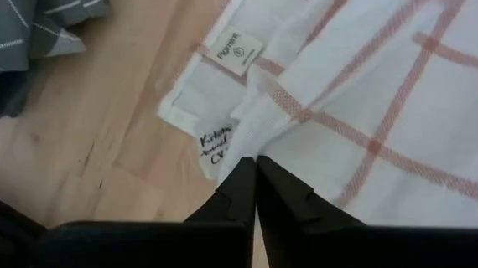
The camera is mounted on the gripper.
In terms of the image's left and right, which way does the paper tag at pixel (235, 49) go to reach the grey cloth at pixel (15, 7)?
left
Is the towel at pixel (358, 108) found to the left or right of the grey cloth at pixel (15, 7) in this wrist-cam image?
right
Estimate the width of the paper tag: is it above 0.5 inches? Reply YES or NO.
YES
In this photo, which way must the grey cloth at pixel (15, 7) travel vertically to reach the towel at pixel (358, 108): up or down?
down
